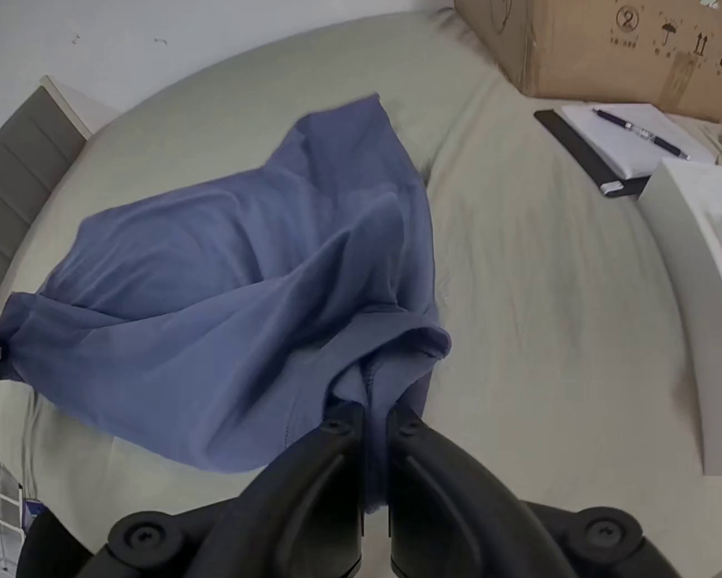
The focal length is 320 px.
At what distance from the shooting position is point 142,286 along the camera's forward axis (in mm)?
322

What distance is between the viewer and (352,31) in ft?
2.01

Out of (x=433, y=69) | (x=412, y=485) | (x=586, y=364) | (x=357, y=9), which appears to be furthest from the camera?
(x=357, y=9)

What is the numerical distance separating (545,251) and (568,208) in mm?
61

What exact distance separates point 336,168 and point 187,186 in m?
0.25

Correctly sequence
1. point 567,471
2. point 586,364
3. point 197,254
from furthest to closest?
point 197,254 > point 586,364 > point 567,471

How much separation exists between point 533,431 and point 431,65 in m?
0.54

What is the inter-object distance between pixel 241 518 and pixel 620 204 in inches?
14.56

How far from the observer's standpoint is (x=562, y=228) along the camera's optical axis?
0.25 meters

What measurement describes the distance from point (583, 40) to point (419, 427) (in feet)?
1.60

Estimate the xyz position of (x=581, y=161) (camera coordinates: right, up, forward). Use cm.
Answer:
(24.4, 14.0, 27.4)

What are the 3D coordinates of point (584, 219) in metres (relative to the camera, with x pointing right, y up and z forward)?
(0.212, 0.064, 0.245)

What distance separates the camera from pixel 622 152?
251mm

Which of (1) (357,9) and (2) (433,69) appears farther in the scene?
(1) (357,9)

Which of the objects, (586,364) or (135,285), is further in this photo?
(135,285)

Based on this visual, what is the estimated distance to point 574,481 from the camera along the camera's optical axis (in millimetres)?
159

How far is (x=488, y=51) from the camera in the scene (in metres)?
0.44

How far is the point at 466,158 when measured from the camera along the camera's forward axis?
0.31m

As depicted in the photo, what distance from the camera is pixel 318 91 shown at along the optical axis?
460 mm

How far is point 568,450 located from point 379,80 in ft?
1.76

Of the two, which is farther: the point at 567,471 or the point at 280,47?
the point at 280,47

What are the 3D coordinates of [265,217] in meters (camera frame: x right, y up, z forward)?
(-0.098, 0.072, 0.309)

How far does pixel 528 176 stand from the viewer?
0.28 metres
